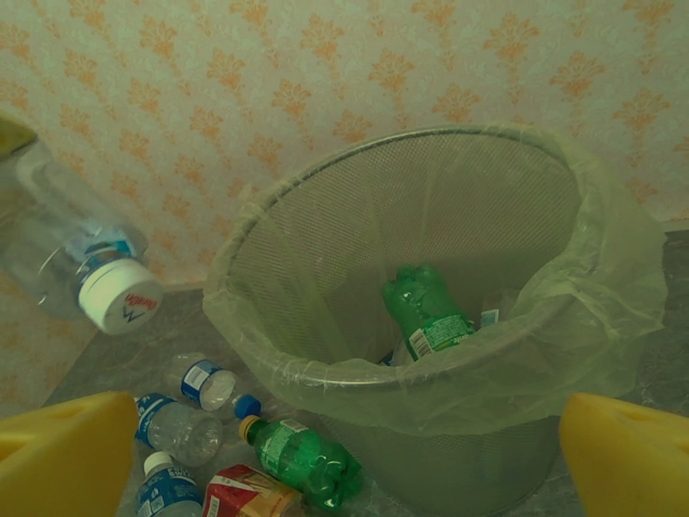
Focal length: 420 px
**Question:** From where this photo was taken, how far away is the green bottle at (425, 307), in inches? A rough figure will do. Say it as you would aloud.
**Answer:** Fifteen inches.

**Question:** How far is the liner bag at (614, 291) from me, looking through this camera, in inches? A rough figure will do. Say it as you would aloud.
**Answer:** Eight inches.

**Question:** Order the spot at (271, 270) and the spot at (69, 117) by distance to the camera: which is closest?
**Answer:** The spot at (271, 270).

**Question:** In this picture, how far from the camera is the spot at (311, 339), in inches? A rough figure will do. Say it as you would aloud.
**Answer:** Sixteen inches.

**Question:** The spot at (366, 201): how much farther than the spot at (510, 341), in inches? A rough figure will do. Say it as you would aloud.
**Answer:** Nine inches.

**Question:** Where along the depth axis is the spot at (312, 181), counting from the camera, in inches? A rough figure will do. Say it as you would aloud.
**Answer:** Fifteen inches.

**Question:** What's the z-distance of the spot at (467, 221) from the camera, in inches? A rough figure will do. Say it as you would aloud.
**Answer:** Sixteen inches.

